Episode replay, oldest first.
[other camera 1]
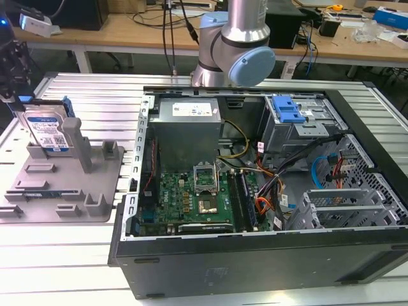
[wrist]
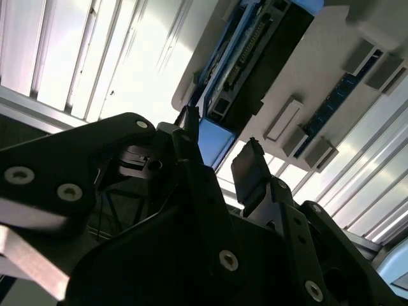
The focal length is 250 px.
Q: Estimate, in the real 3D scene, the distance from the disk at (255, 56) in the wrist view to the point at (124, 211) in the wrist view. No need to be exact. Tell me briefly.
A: I get 143 centimetres.
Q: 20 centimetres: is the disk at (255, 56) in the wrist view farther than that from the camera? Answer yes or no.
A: no
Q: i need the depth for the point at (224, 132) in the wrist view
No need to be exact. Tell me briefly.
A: 14 centimetres or so.
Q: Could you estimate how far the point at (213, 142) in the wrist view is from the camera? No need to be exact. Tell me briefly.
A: Maybe 14 centimetres.
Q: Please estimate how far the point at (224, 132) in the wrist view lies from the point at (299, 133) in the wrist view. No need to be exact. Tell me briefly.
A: Around 19 centimetres.
